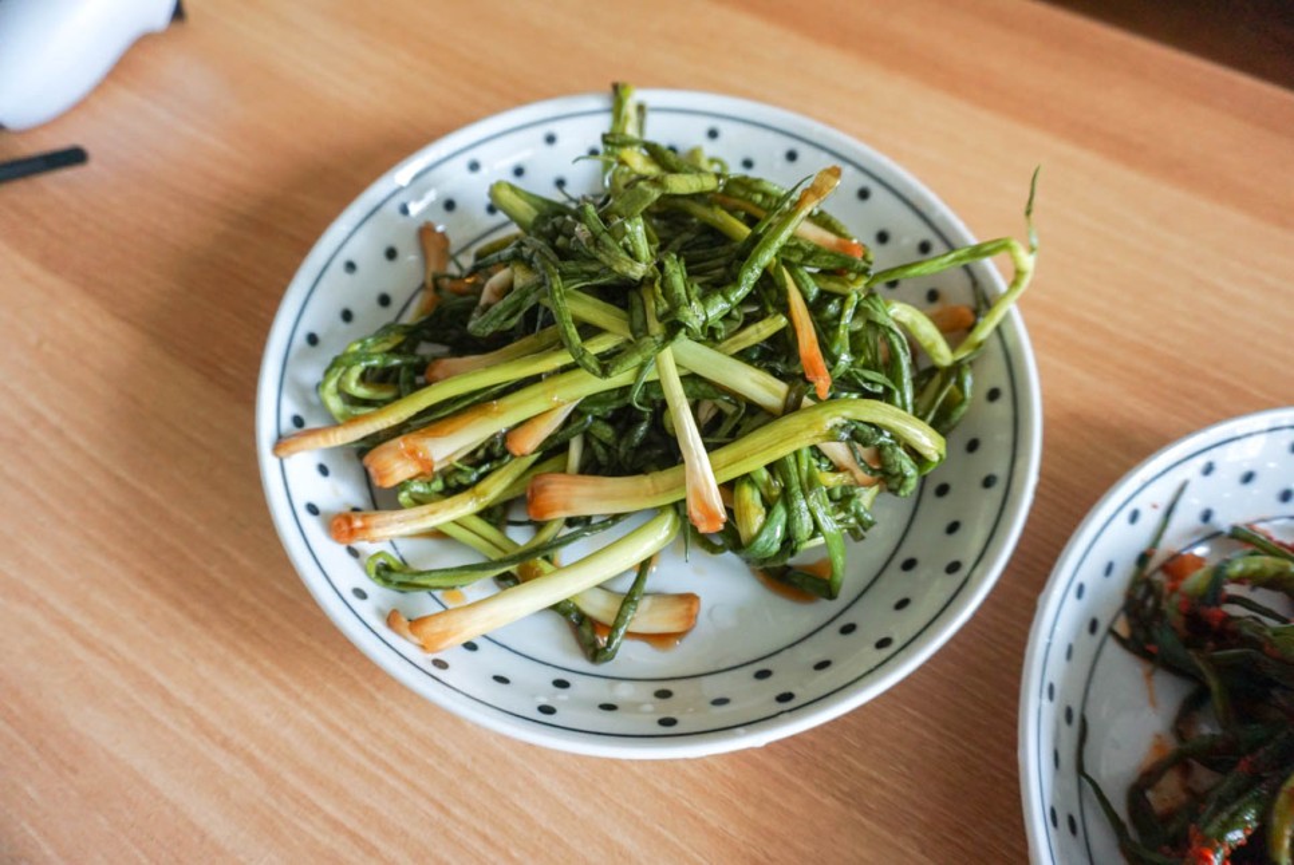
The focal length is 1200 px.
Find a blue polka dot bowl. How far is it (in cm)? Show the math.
Position in the image: (738, 616)
Endpoints: (272, 327), (995, 579)
Size in the image = sqrt((995 - 272)**2 + (579 - 327)**2) = 766 px
Real size ~ 18.4 cm
Distance = focal length * real size / size in the image = 1200 * 18.4 / 766 = 28.8 cm
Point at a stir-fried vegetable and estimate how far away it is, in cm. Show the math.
Position in the image: (650, 391)
Endpoints: (280, 455), (1025, 284)
Size in the image = sqrt((1025 - 280)**2 + (455 - 284)**2) = 764 px
Real size ~ 18.1 cm
Distance = focal length * real size / size in the image = 1200 * 18.1 / 764 = 28.4 cm
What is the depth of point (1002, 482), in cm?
28.2
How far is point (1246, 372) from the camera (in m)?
0.331
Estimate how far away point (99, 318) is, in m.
0.336
